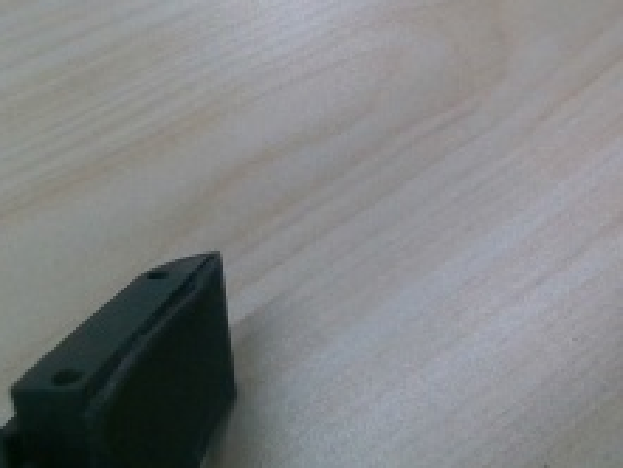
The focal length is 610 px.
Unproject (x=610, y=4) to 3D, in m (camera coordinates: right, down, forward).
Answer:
(0.074, -0.057, 0.142)

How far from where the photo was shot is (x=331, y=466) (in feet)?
0.331

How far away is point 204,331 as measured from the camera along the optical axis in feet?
0.285

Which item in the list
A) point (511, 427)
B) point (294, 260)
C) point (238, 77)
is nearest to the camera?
point (511, 427)

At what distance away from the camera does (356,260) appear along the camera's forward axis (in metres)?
0.119

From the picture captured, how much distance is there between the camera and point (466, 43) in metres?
0.142

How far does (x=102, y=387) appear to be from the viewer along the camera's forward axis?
2.64 inches

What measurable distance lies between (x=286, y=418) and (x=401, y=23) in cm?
9.6

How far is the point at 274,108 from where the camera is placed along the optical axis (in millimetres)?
140

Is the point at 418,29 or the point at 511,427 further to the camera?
the point at 418,29

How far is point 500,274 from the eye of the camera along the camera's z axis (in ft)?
0.369

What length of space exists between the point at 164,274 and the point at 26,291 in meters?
0.049

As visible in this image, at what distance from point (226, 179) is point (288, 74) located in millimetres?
31

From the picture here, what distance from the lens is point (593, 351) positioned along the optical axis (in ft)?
0.337

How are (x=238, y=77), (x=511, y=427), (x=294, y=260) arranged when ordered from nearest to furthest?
(x=511, y=427) < (x=294, y=260) < (x=238, y=77)

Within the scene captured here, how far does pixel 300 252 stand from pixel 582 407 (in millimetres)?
59

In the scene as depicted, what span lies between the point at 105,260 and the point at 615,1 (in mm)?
132

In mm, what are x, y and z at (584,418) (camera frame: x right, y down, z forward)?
(46, 32, 97)

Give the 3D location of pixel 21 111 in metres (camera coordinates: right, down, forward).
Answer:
(-0.064, -0.027, 0.149)

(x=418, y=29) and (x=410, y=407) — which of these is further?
(x=418, y=29)

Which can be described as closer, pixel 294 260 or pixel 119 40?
pixel 294 260

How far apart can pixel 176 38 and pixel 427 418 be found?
107 mm

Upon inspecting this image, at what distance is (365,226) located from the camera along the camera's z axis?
0.400 ft
